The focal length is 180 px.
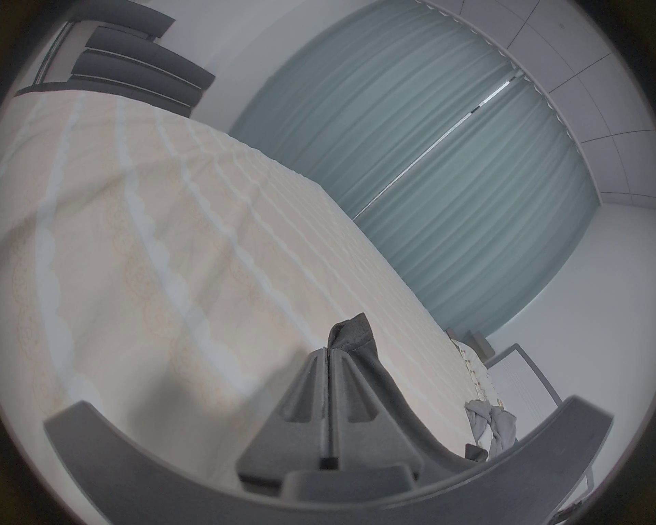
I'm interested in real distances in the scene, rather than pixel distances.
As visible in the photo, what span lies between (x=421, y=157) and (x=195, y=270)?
1.484m

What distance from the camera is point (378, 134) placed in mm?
1129

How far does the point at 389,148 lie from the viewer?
113.5 cm

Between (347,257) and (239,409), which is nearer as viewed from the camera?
(239,409)

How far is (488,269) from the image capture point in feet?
3.794

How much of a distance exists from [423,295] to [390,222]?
25.80 inches

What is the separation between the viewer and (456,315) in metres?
1.327

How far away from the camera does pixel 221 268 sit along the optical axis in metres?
0.134

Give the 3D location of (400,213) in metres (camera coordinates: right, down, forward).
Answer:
(0.543, -0.366, 1.230)

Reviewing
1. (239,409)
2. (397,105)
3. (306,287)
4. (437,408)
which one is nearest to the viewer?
(239,409)

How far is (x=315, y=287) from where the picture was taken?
0.227 meters

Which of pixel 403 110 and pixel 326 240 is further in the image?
pixel 403 110

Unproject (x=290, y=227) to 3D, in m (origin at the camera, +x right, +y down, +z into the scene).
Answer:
(-0.063, -0.061, 0.299)

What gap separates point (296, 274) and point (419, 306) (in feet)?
2.720

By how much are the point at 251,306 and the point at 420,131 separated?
1.557 m

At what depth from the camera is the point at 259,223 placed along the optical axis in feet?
0.746

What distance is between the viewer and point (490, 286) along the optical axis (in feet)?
3.897

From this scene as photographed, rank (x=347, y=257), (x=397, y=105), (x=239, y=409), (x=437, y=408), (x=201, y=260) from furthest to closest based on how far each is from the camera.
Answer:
(x=397, y=105), (x=347, y=257), (x=437, y=408), (x=201, y=260), (x=239, y=409)

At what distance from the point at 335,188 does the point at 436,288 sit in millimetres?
1141

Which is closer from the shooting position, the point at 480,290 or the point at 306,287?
the point at 306,287

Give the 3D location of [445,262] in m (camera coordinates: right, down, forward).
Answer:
(0.927, 0.001, 1.234)

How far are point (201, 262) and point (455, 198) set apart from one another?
4.981ft

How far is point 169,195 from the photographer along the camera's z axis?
0.129m
